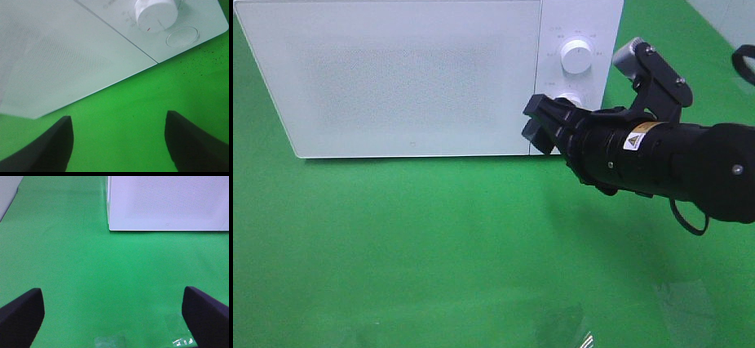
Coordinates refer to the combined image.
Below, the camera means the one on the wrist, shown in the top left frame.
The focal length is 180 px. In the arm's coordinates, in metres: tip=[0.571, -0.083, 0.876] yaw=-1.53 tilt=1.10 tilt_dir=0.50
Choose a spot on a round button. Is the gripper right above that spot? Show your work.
Round button: at (182, 37)
Going straight down, the gripper lands at: (190, 160)
Error right in the image ≈ 0.040 m, after correcting for the viewing angle (in raw pixels, the point is left of the landing spot)
Error up in the image ≈ 0.116 m
Image right, in the arm's axes = (cos(yaw), sin(yaw)) = (cos(-1.53), sin(-1.53)) = (0.041, -0.999)
Image up, in the arm's axes = (-sin(yaw), cos(yaw)) = (0.999, 0.041)
Move = error right * image right + error up * image up = 0.040 * (0.041, -0.999) + 0.116 * (0.999, 0.041) = (0.118, -0.035) m
Goal = tip + move = (0.571, -0.083) + (0.118, -0.035) = (0.689, -0.118) m
Distance to move = sqrt(0.118^2 + (-0.035)^2) = 0.123 m
Lined up (within 0.02 m)? 0.123 >= 0.02, so no
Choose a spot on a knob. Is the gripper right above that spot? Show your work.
Knob: at (156, 12)
Going straight down, the gripper lands at: (190, 160)
Error right in the image ≈ 0.038 m, after correcting for the viewing angle (in raw pixels, the point is left of the landing spot)
Error up in the image ≈ 0.097 m
Image right, in the arm's axes = (cos(yaw), sin(yaw)) = (cos(-1.53), sin(-1.53)) = (0.041, -0.999)
Image up, in the arm's axes = (-sin(yaw), cos(yaw)) = (0.999, 0.041)
Move = error right * image right + error up * image up = 0.038 * (0.041, -0.999) + 0.097 * (0.999, 0.041) = (0.098, -0.034) m
Goal = tip + move = (0.571, -0.083) + (0.098, -0.034) = (0.669, -0.117) m
Distance to move = sqrt(0.098^2 + (-0.034)^2) = 0.104 m
Lined up (within 0.02 m)? 0.104 >= 0.02, so no
